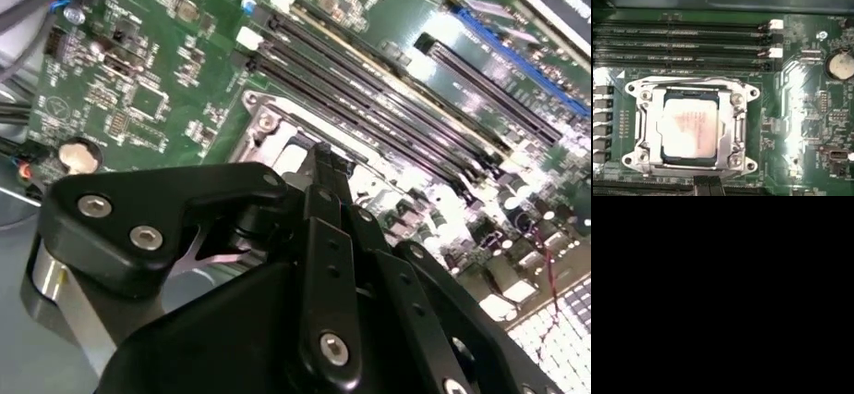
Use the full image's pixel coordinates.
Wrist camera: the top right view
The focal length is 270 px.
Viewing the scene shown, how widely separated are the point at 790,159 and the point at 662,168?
0.322 ft

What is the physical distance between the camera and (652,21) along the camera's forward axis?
201mm

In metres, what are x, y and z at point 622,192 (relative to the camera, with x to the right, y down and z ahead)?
(-0.077, 0.072, 0.203)

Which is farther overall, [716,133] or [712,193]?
[716,133]

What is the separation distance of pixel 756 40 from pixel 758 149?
83 mm

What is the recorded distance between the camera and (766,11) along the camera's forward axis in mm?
209

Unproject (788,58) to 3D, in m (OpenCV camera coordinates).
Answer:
(0.050, -0.031, 0.215)

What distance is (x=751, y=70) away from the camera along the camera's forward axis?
0.691 feet

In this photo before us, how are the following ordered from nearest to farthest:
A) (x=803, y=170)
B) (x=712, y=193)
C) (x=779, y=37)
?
(x=712, y=193)
(x=779, y=37)
(x=803, y=170)

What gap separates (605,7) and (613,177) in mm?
132

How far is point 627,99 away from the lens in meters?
0.20

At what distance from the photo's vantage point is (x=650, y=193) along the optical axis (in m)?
0.20

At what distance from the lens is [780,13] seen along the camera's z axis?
21.3cm

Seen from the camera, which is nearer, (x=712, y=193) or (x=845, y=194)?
(x=712, y=193)

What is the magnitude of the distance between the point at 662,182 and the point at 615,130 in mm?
54

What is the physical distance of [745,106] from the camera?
0.681 ft

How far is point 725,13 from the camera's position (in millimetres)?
207
